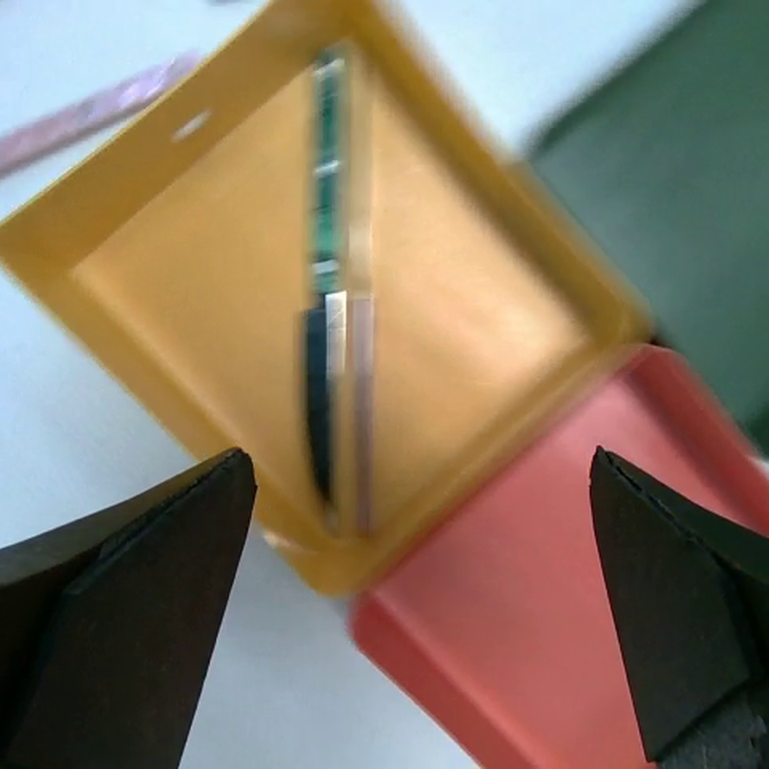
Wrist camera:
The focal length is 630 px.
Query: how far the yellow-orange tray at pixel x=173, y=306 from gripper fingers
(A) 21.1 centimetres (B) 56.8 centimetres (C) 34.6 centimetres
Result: A
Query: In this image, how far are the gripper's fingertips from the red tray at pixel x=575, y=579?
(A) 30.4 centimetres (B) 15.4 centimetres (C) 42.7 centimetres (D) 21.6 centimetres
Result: D
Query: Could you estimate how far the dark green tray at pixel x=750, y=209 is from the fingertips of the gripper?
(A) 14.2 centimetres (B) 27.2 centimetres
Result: B
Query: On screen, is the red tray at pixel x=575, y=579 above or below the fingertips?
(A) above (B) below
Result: B
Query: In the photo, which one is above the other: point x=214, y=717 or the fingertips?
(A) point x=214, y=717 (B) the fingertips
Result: B
